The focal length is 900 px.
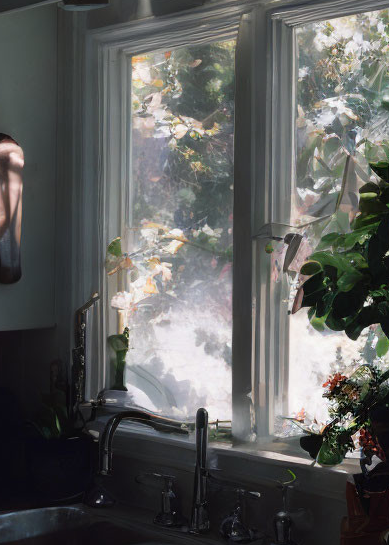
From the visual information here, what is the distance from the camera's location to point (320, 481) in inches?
69.5

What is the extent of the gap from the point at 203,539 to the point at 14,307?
87cm

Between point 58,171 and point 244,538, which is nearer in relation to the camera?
point 244,538

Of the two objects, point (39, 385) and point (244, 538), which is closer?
point (244, 538)

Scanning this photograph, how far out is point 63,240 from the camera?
8.12ft

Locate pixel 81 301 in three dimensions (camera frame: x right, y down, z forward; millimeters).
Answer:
(-305, 79, 2442)

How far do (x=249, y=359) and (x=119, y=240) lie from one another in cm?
53

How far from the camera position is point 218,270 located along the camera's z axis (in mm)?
2149

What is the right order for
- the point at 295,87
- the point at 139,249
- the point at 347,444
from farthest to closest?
1. the point at 139,249
2. the point at 295,87
3. the point at 347,444

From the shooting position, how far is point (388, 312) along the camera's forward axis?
1.59m

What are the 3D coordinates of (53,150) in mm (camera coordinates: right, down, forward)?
(-387, -335, 2492)

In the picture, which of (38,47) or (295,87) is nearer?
(295,87)

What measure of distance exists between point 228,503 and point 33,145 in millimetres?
1110

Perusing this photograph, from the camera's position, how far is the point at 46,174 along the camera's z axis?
8.12ft

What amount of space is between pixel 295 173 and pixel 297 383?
1.52 feet

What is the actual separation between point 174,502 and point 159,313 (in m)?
0.51

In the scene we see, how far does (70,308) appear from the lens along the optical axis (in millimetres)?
2445

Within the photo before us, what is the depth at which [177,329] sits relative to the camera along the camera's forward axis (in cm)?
224

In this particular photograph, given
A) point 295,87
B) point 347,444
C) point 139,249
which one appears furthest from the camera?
point 139,249

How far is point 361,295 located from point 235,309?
0.52 m

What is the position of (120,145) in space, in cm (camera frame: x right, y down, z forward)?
(-20, -34, 241)

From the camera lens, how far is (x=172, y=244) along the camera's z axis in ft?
7.35

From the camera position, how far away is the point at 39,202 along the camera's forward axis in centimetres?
246
